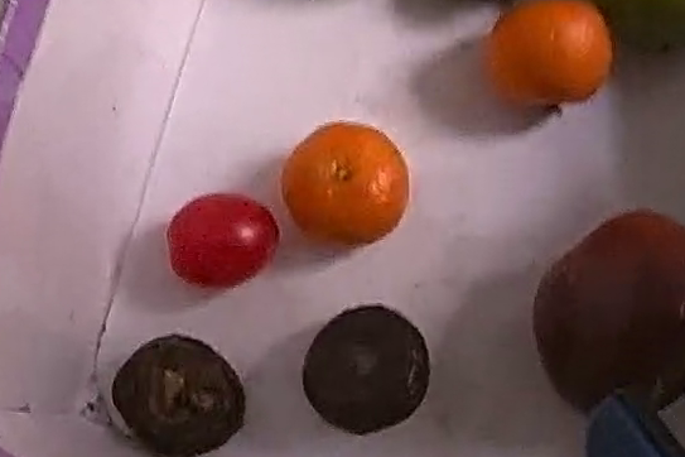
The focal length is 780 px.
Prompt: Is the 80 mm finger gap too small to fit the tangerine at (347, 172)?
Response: no

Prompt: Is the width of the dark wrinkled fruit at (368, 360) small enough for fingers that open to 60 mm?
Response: yes

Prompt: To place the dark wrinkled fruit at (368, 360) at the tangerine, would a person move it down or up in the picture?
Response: up

